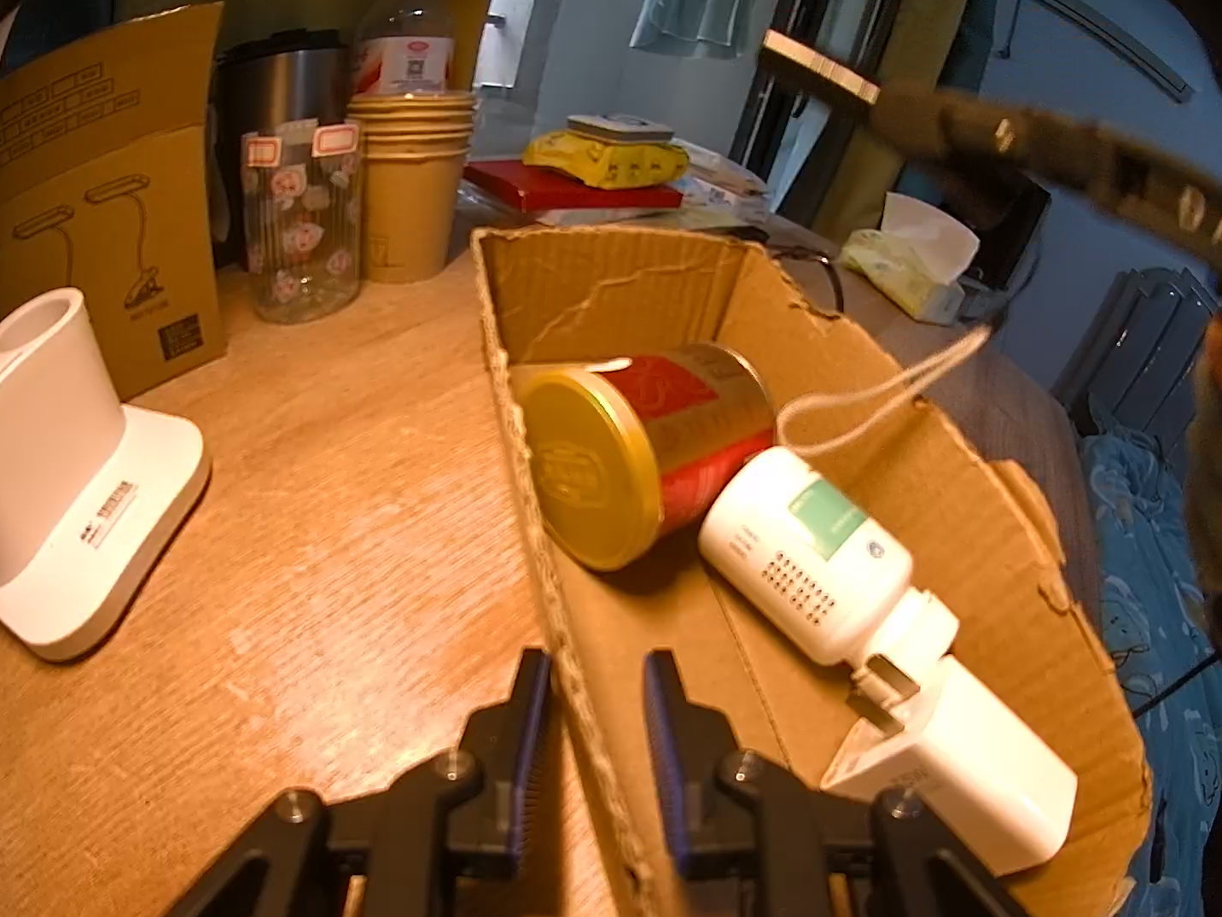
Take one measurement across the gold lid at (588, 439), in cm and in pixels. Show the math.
Actual size ≈ 5.3 cm
Endpoints: (573, 367), (615, 569)
Apparent size = √((615 - 573)² + (569 - 367)²) = 206 px
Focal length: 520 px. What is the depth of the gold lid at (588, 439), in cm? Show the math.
Distance from the camera = focal length · actual size / apparent size = 520 · 5.3 / 206 = 13.4 cm
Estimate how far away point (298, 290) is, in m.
0.210
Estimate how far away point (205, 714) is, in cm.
10.4
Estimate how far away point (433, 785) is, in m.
0.072
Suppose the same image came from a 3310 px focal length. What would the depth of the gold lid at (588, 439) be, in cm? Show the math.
Distance from the camera = focal length · actual size / apparent size = 3310 · 5.3 / 206 = 85.2 cm
